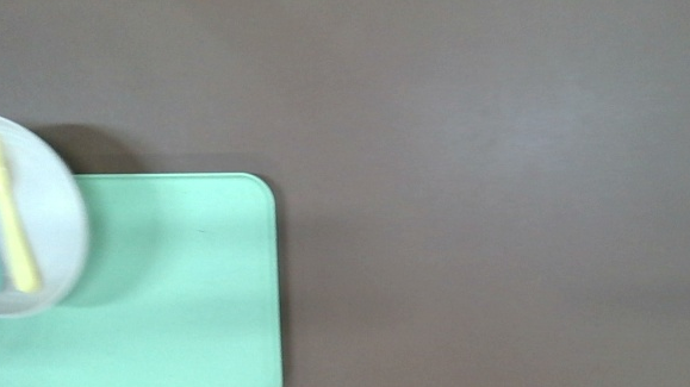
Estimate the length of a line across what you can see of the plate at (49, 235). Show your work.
Physical span ≈ 18.4 cm
Edges: (41, 139), (41, 311)
Apparent span = 311 - 139 = 172 px
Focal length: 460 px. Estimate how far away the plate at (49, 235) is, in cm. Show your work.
Depth = focal length * physical span / apparent span = 460 * 18.4 / 172 = 49.2 cm
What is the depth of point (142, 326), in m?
0.515
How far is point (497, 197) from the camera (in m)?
0.483
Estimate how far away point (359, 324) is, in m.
0.512
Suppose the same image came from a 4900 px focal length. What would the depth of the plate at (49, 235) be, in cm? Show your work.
Depth = focal length * physical span / apparent span = 4900 * 18.4 / 172 = 524.2 cm
